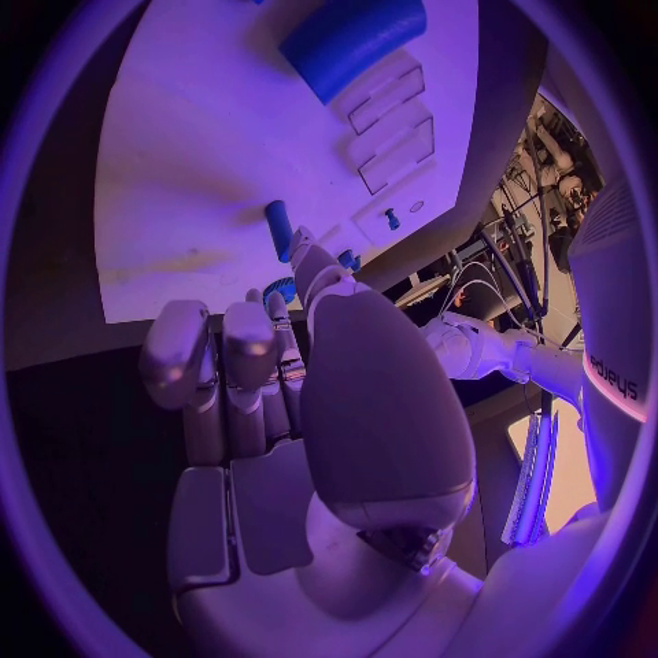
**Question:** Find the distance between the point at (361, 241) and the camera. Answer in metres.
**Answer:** 0.256 metres

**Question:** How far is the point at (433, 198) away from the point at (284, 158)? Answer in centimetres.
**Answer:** 22.3 centimetres

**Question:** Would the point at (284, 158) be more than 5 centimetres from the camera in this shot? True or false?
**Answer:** true

